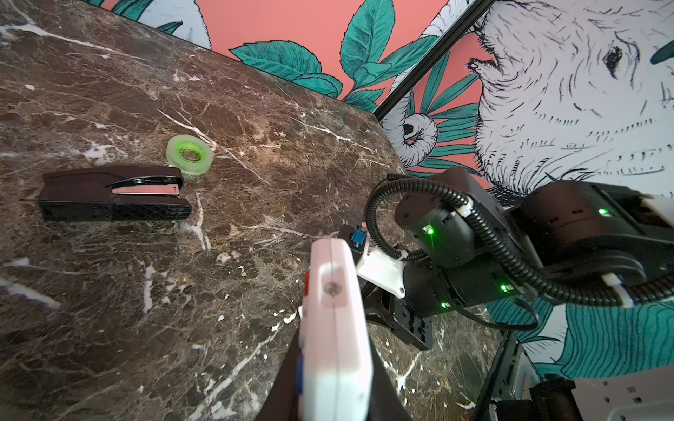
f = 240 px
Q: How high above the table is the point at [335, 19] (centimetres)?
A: 14.4 cm
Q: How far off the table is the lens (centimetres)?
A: 26.9 cm
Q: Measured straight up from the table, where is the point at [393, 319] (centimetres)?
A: 10.0 cm
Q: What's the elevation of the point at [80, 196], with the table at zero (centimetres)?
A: 2.9 cm
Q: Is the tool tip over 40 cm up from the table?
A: no
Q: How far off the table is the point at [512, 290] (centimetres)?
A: 20.2 cm
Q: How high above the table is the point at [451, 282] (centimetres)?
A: 16.1 cm
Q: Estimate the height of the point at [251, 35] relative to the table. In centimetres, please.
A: 3.5 cm
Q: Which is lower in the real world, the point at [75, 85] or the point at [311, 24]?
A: the point at [75, 85]
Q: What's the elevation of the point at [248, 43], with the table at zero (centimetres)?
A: 1.9 cm
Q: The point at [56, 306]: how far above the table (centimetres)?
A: 0.0 cm
